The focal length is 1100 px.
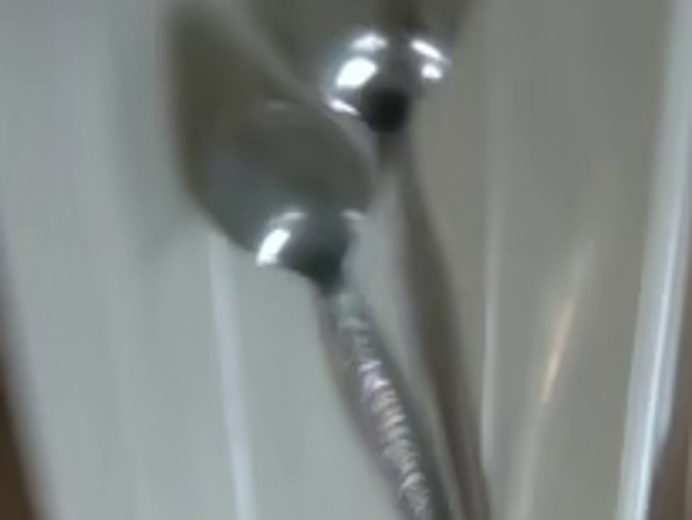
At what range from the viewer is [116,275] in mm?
156

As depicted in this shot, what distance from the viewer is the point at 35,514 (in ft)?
0.73

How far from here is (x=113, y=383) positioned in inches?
6.34

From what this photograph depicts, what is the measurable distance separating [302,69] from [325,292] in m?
0.04

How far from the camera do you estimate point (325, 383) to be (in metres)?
0.21

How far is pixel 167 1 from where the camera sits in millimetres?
180

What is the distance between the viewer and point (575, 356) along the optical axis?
0.18 meters

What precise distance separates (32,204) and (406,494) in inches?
4.38

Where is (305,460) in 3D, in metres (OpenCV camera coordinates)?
(-0.008, 0.041, 0.222)

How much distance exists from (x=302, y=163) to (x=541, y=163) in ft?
0.13

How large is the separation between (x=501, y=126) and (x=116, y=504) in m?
0.09

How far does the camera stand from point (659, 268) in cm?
16.1

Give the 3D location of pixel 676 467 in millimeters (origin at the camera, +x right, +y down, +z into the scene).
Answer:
(71, 45, 230)

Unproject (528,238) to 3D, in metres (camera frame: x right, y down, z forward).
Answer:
(0.032, -0.003, 0.192)

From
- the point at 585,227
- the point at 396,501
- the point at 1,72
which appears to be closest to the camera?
the point at 1,72

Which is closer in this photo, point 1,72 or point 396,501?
point 1,72

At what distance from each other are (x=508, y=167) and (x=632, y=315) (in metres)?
0.04

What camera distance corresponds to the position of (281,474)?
223mm

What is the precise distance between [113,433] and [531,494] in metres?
0.09

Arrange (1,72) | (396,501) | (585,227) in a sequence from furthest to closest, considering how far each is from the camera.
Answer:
(396,501), (585,227), (1,72)

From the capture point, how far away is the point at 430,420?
0.22 meters

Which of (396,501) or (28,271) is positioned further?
(396,501)
